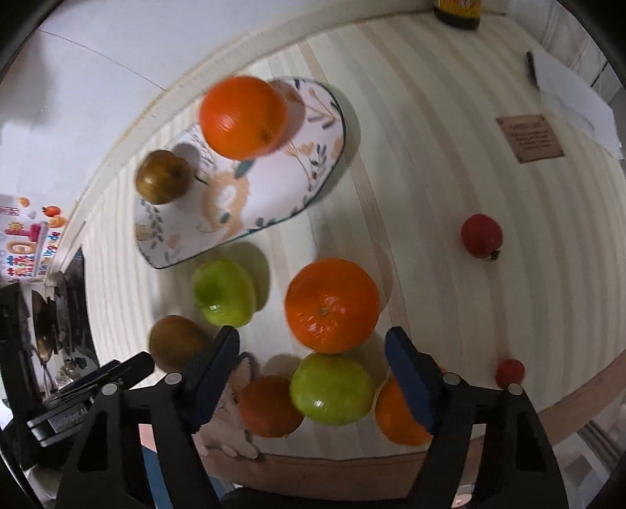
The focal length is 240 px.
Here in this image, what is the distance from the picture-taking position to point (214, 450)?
233 millimetres

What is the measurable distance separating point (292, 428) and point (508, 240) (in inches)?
8.74

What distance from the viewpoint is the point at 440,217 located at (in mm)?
162

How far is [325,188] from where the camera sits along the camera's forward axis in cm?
19.3

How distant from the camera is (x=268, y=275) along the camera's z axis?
208 millimetres

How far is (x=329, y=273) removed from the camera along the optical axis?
0.488 ft

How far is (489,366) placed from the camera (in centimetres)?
14.2

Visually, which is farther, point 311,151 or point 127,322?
point 127,322

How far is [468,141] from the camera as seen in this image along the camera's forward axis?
0.152 meters

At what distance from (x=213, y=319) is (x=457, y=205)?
0.685ft

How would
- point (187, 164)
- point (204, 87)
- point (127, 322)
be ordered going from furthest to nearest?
point (127, 322)
point (204, 87)
point (187, 164)

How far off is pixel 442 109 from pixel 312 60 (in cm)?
15.6

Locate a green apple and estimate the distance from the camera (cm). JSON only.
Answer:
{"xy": [332, 388], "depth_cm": 13.9}

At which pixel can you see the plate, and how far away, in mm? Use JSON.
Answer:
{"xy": [269, 188], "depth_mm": 202}

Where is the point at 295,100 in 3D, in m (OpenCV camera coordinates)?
(-0.016, -0.156, 0.189)

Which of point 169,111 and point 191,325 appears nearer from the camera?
point 191,325

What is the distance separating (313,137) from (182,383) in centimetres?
19.7

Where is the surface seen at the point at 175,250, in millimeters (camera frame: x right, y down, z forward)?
(-150, -17, 234)

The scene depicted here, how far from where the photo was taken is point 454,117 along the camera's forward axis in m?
0.155
